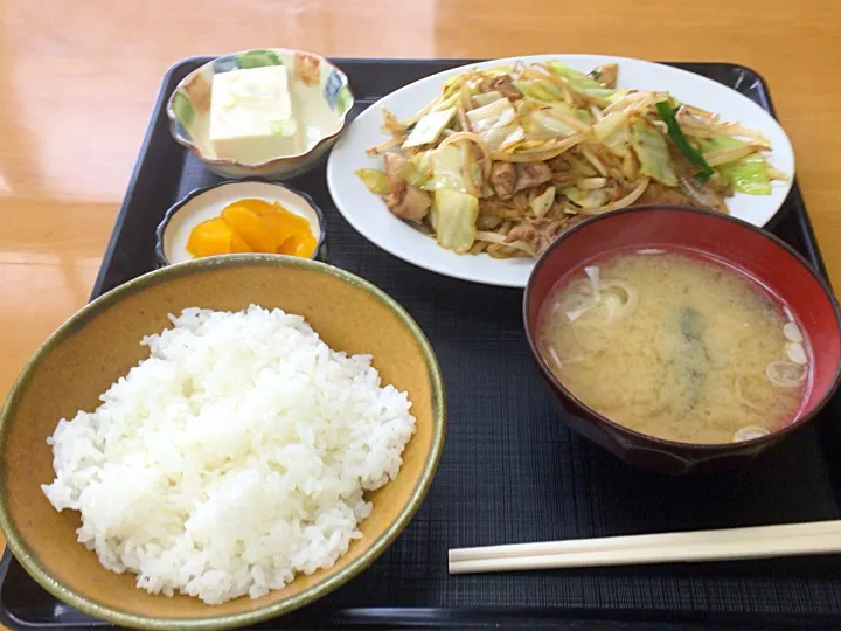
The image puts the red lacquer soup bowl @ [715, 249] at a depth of 41 centimetres.
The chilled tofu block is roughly 5 centimetres across.
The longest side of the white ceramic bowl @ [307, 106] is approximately 10 centimetres.
